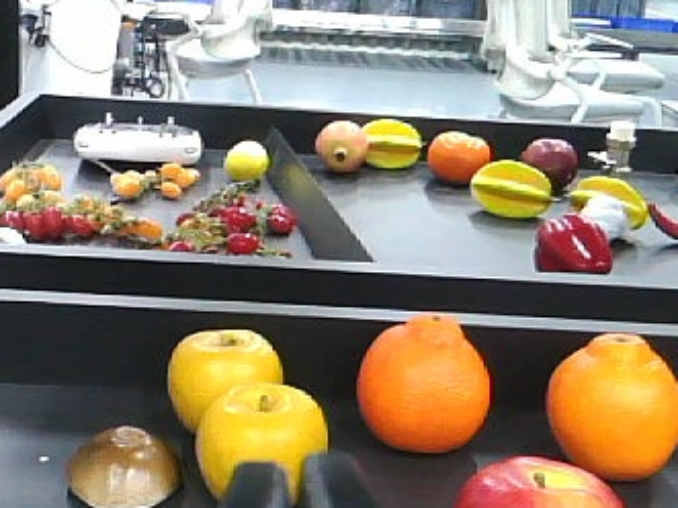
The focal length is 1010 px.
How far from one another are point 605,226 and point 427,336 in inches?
21.75

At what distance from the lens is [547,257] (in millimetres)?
1063

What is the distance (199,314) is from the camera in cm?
75.1

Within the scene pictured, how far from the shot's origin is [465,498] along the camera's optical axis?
544mm

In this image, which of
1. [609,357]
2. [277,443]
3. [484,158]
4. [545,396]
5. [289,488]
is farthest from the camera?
[484,158]

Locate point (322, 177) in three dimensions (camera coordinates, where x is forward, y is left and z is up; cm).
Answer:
(141.4, 2.2, 10.7)

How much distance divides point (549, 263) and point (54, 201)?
0.549 m

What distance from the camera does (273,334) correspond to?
759mm

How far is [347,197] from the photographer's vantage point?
4.303 feet

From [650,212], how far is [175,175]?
586mm

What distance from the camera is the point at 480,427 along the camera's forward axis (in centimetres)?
71.4

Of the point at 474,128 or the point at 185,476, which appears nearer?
the point at 185,476

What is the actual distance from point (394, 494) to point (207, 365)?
0.491ft

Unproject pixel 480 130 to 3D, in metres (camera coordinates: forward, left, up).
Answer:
(1.518, -0.209, 0.184)

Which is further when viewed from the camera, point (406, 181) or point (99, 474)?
point (406, 181)

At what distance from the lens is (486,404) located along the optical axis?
0.710m

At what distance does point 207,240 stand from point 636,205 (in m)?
0.518

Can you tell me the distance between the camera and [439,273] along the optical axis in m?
0.874

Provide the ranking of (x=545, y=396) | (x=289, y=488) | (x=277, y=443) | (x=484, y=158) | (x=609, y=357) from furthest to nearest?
(x=484, y=158) > (x=545, y=396) > (x=609, y=357) > (x=277, y=443) > (x=289, y=488)

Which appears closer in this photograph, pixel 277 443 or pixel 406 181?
pixel 277 443

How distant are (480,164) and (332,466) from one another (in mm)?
1300

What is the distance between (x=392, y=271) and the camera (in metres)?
0.870

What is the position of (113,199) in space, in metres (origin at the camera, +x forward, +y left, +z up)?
(1.218, 0.272, 0.066)
